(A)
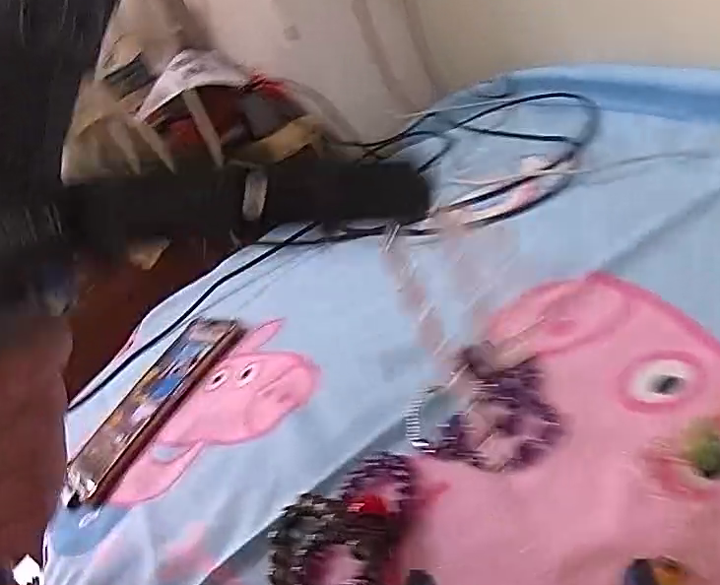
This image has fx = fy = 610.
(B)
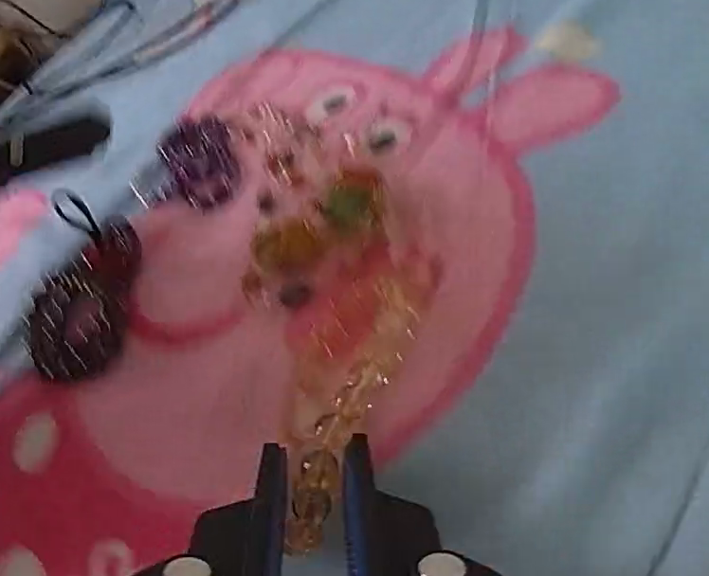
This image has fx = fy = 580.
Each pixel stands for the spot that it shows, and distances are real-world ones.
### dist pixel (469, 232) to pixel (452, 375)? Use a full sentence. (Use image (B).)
The vector from pixel (469, 232) to pixel (452, 375) has a length of 0.048 m.

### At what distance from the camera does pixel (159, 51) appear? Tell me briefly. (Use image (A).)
The scene depth at pixel (159, 51) is 1.061 m.

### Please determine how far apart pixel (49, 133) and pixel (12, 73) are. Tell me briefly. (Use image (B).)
As the crow flies, pixel (49, 133) to pixel (12, 73) is 0.628 m.

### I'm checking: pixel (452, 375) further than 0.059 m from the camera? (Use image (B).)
yes

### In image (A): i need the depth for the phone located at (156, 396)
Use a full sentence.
Along the camera's viewing axis, the phone located at (156, 396) is 0.417 m out.

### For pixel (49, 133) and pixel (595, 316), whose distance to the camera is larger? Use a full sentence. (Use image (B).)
Depth comparison of pixel (49, 133) and pixel (595, 316): the farther is pixel (49, 133).

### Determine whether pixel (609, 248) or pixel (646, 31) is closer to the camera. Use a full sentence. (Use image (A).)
Of pixel (609, 248) and pixel (646, 31), the camera is closer to pixel (609, 248).

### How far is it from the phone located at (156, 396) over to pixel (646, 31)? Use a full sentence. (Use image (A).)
As the crow flies, the phone located at (156, 396) to pixel (646, 31) is 0.480 m.

